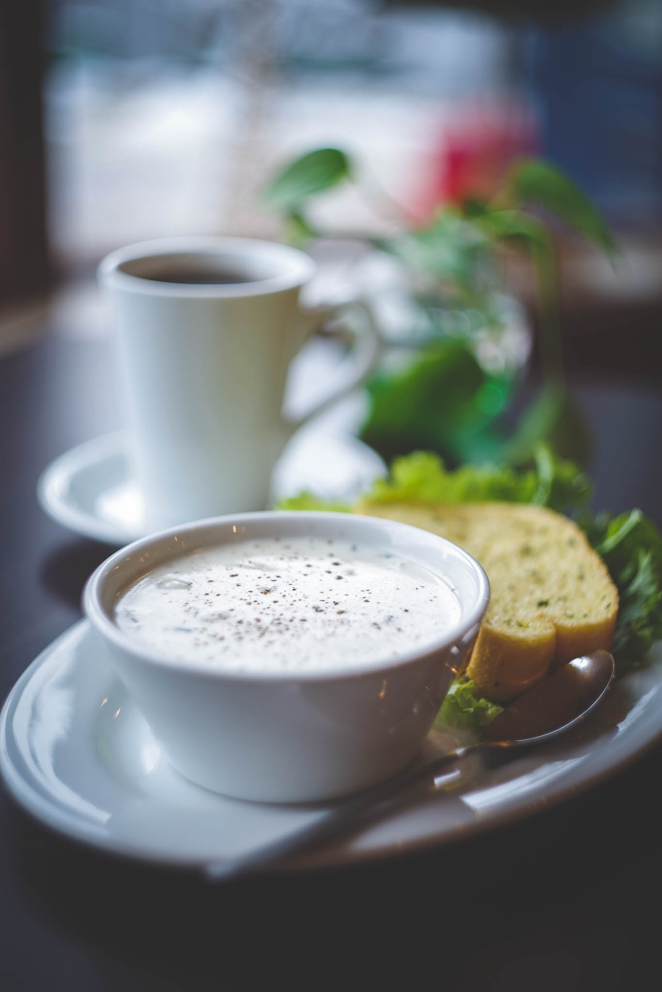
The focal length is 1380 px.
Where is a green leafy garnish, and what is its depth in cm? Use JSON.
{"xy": [484, 482], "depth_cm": 54.8}
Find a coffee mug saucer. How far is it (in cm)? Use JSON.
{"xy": [117, 494], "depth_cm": 57.0}
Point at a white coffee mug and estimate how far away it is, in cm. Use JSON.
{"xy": [211, 366], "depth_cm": 51.3}
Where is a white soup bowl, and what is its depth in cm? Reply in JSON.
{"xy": [287, 705], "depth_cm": 35.5}
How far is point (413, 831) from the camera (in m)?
0.350
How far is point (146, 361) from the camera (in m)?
0.514
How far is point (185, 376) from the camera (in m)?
0.513
